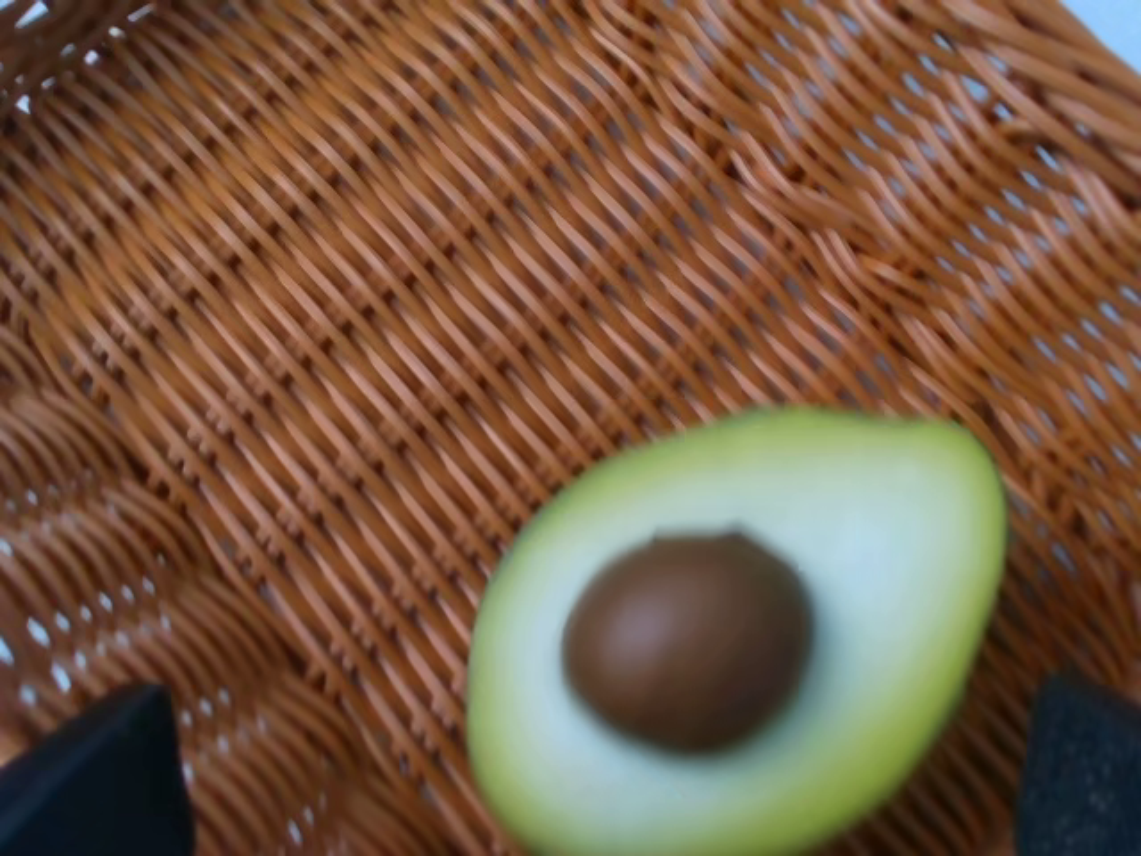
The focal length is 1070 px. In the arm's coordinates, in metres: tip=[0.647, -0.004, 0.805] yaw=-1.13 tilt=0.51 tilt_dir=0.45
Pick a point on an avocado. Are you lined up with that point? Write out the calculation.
Avocado: pixel (749, 625)
Going straight down, the gripper lands at: (603, 677)
Offset right in the picture ~ 0.021 m
Offset up in the picture ~ 0.007 m
Picture right, in the arm's axes = (cos(yaw), sin(yaw)) = (cos(-1.13), sin(-1.13)) = (0.427, -0.904)
Picture up, in the arm's axes = (-sin(yaw), cos(yaw)) = (0.904, 0.427)
Move = offset right * picture right + offset up * picture up = 0.021 * (0.427, -0.904) + 0.007 * (0.904, 0.427) = (0.015, -0.016) m
New position = tip + move = (0.647, -0.004) + (0.015, -0.016) = (0.662, -0.020) m
Distance to move = sqrt(0.015**2 + (-0.016)**2) = 0.022 m
Lined up (within 0.02 m)? 0.022 >= 0.02, so no
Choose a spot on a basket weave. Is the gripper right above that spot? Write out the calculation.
Basket weave: pixel (359, 268)
Going straight down, the gripper lands at: (603, 677)
Offset right in the picture ~ -0.046 m
Offset up in the picture ~ 0.075 m
Picture right, in the arm's axes = (cos(yaw), sin(yaw)) = (cos(-1.13), sin(-1.13)) = (0.427, -0.904)
Picture up, in the arm's axes = (-sin(yaw), cos(yaw)) = (0.904, 0.427)
Move = offset right * picture right + offset up * picture up = -0.046 * (0.427, -0.904) + 0.075 * (0.904, 0.427) = (0.048, 0.074) m
New position = tip + move = (0.647, -0.004) + (0.048, 0.074) = (0.695, 0.070) m
Distance to move = sqrt(0.048**2 + 0.074**2) = 0.088 m
Lined up (within 0.02 m)? 0.088 >= 0.02, so no
